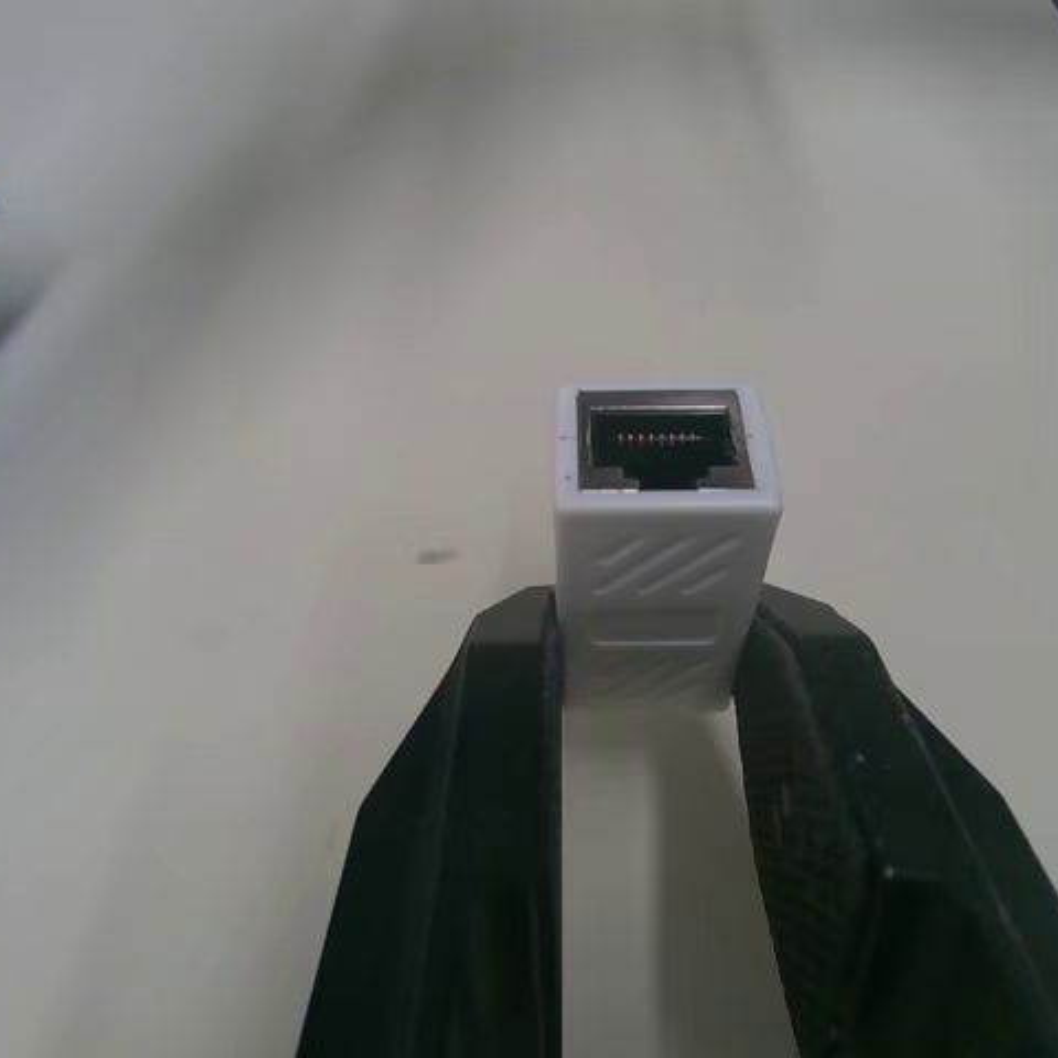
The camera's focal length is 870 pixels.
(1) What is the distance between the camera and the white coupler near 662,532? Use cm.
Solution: approximately 8.1 cm
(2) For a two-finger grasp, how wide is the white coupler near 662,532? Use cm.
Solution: approximately 2.0 cm
